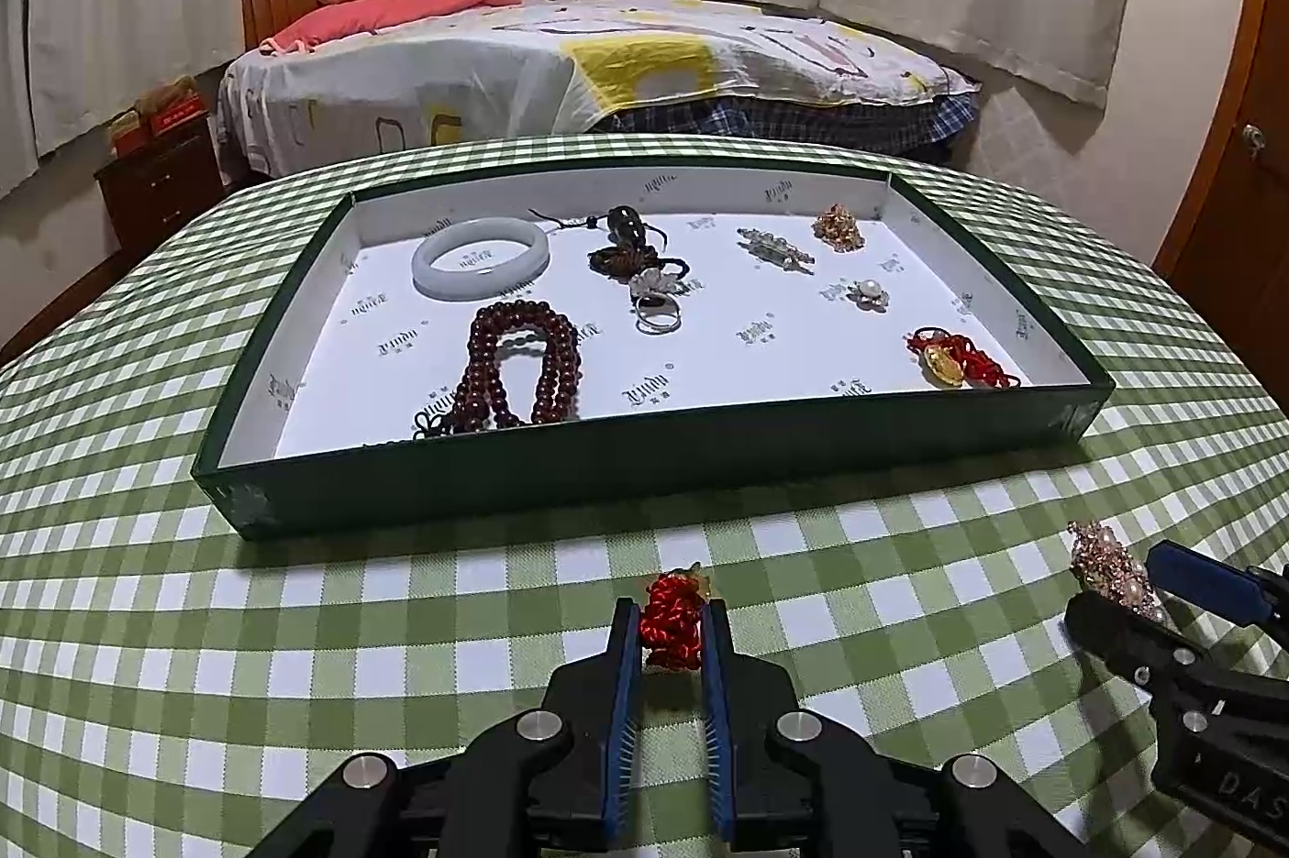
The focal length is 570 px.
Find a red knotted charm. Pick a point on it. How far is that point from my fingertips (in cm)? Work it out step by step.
Where the fingertips would meet: pixel (671, 627), depth ≈ 13.1 cm
Red knotted charm: pixel (673, 600), depth ≈ 12.4 cm
Ahead = object depth - fingertip depth = 12.4 - 13.1 = -0.7 cm
Right of the fingertips ≈ 0.1 cm
Down from the fingertips ≈ -0.8 cm
Distance = sqrt(ahead^2 + right^2 + down^2) = sqrt((-0.7)^2 + 0.1^2 + (-0.8)^2) = 1.1 cm
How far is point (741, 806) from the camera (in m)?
0.067
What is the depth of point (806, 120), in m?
0.770
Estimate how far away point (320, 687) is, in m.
0.124
